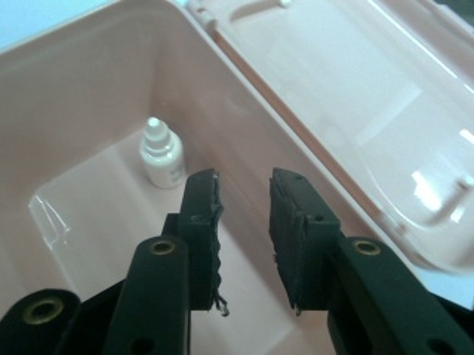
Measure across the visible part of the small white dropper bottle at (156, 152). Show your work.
True size: about 2.9 cm
Opposite edges: (141, 154), (182, 151)
Size in pixels = sqrt((182 - 141)^2 + (154 - 151)^2) = 41 px
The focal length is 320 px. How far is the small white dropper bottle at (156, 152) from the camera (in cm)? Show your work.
Distance from the camera = focal length * true size / size in pixels = 320 * 2.9 / 41 = 22.6 cm
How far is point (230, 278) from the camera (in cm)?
24.5
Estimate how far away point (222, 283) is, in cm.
24.4
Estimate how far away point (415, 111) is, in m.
0.211
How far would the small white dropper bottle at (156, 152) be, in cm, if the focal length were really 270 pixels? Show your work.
Distance from the camera = focal length * true size / size in pixels = 270 * 2.9 / 41 = 19.1 cm
